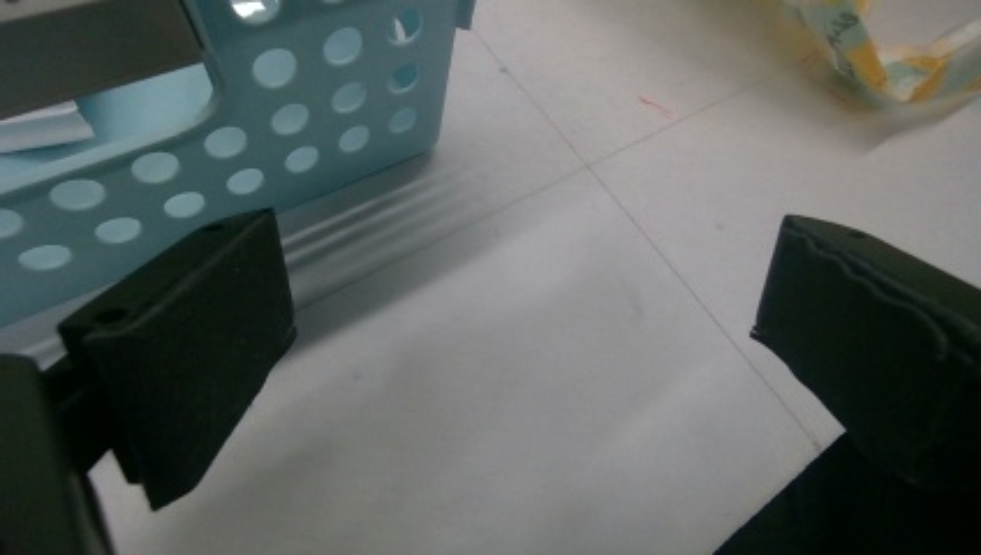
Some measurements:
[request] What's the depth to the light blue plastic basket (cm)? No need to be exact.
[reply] 11 cm.
